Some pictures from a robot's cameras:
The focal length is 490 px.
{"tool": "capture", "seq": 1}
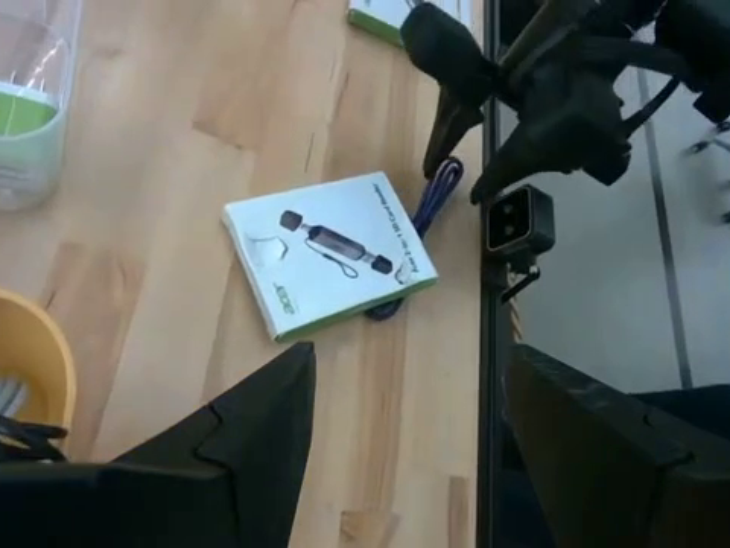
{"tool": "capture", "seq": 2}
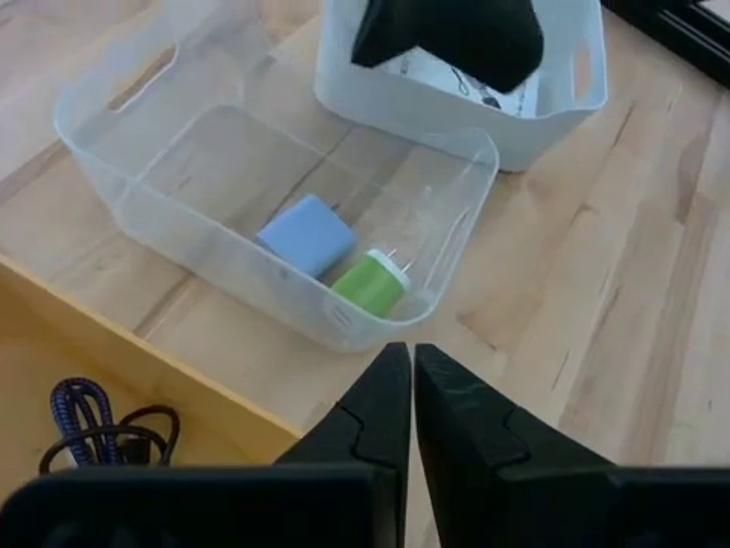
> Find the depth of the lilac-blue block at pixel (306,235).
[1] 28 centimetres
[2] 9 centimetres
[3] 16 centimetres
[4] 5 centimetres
1
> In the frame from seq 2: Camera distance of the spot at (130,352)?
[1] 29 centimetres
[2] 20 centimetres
2
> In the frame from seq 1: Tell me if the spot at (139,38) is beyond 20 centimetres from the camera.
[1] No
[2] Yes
2
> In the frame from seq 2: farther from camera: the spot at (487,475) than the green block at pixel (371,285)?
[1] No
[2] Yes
1
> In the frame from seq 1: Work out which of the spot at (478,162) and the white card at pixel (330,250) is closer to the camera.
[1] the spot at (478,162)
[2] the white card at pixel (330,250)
2
